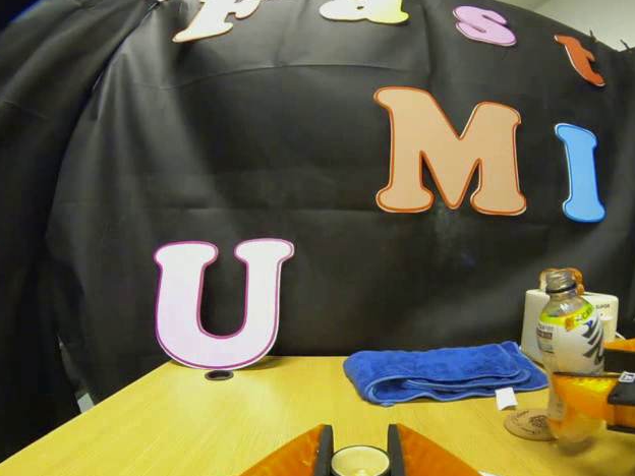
| range to the spot at pixel [569, 425] | 0.19 metres. |
| the spot at pixel [340, 57] depth (from camera) | 0.71 metres. |
| camera range to the spot at pixel [477, 375] | 0.44 metres. |
| the spot at pixel [353, 254] z distance from camera | 0.71 metres. |
| the spot at pixel [262, 359]–the spot at pixel [337, 294] distance | 0.24 metres. |
| depth reading for the spot at pixel [262, 359] | 0.67 metres. |
| the spot at pixel [477, 375]–the spot at pixel [569, 425] distance | 0.25 metres. |
| lens-to-spot at pixel [337, 294] distance | 0.71 metres. |
